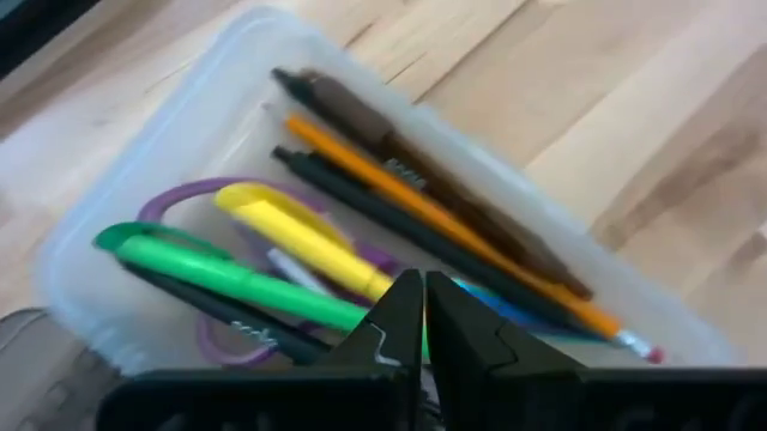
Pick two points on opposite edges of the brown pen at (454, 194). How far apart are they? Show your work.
True size ≈ 15.4 cm
Opposite edges: (295, 74), (589, 297)
Size in the image = √((589 − 295)² + (297 − 74)²) = 369 px
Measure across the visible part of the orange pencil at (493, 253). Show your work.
True size ≈ 18.1 cm
Opposite edges: (286, 120), (660, 360)
Size in the image = √((660 − 286)² + (360 − 120)²) = 444 px
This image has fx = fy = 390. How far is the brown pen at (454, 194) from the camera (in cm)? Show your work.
Distance from the camera = focal length × true size / size in the image = 390 × 15.4 / 369 = 16.3 cm
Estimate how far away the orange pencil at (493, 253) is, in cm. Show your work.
Distance from the camera = focal length × true size / size in the image = 390 × 18.1 / 444 = 15.9 cm
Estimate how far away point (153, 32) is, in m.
0.174
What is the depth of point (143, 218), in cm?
15.1
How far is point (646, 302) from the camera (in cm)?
16.7
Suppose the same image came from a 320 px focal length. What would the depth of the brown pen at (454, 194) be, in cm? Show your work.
Distance from the camera = focal length × true size / size in the image = 320 × 15.4 / 369 = 13.4 cm
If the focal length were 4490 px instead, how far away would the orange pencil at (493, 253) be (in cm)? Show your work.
Distance from the camera = focal length × true size / size in the image = 4490 × 18.1 / 444 = 183.0 cm
